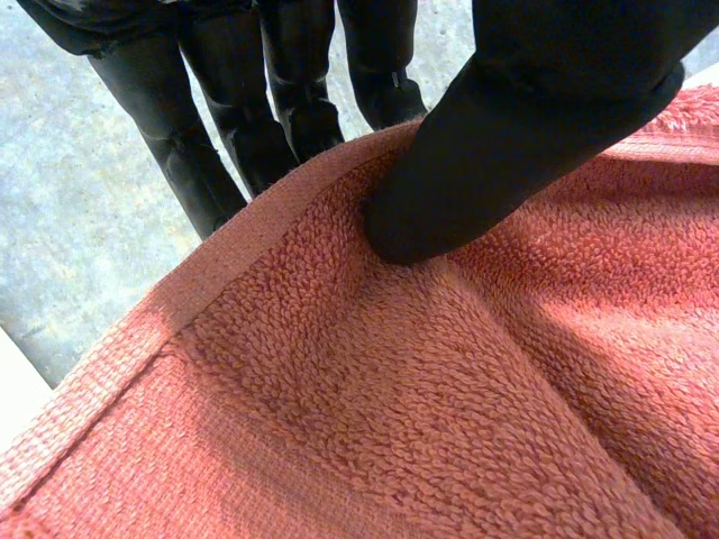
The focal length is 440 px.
the spot at [128, 243] z distance from camera: 60.2 centimeters
the spot at [75, 321] z distance from camera: 60.6 centimeters
the spot at [18, 201] z-depth: 56.3 centimeters
the spot at [84, 128] observed depth: 56.4 centimeters
measured depth of the spot at [83, 335]: 61.2 centimeters
measured depth of the spot at [464, 24]: 64.6 centimeters
